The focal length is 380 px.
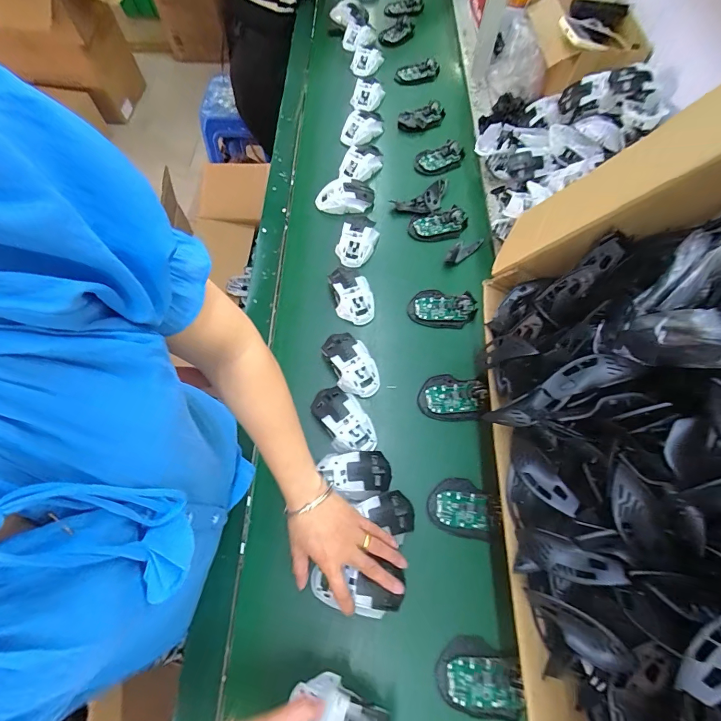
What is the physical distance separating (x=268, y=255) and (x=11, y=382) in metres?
0.584

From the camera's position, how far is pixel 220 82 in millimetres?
1311

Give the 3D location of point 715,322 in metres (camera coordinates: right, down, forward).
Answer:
(0.297, -0.032, 0.319)

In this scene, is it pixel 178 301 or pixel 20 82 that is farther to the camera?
pixel 178 301

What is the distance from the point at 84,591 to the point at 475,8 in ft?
4.147

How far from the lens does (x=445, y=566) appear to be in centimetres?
50.7

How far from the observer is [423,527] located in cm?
52.7

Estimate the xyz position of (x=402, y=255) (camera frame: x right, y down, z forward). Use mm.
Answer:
(79, -195, 709)

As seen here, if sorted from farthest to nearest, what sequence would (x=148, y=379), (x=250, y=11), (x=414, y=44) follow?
(x=250, y=11)
(x=414, y=44)
(x=148, y=379)

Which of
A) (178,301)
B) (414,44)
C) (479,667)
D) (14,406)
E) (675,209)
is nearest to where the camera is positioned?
(14,406)

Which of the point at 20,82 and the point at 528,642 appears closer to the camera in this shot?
the point at 20,82

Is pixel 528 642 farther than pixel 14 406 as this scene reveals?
Yes

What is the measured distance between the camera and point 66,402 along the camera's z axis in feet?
0.618

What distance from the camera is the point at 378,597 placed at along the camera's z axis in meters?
0.458

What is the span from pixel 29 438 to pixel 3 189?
0.109 metres

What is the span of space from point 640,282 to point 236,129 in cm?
135.1

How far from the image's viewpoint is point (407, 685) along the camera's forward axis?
45.6 cm

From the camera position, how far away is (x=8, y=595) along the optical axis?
170mm

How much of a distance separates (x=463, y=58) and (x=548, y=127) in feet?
1.323

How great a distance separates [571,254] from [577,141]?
0.428 m

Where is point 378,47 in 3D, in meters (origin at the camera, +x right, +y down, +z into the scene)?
(0.044, -0.778, 0.946)

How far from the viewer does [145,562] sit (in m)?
0.241

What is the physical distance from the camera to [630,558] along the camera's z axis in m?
0.339
